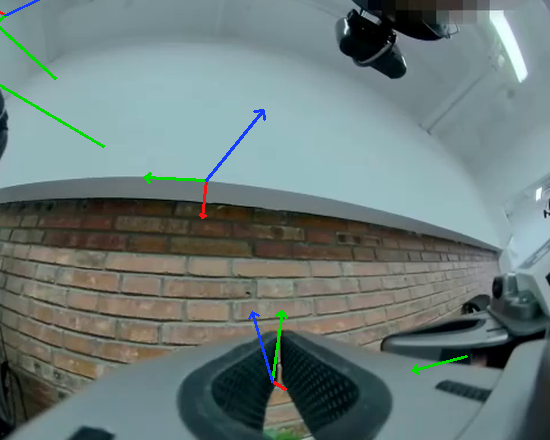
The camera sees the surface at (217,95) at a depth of 571 millimeters.
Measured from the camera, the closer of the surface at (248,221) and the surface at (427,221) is the surface at (248,221).
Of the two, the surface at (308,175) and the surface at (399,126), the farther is the surface at (399,126).
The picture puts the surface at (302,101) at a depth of 723 millimeters.
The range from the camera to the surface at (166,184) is 387 millimeters.
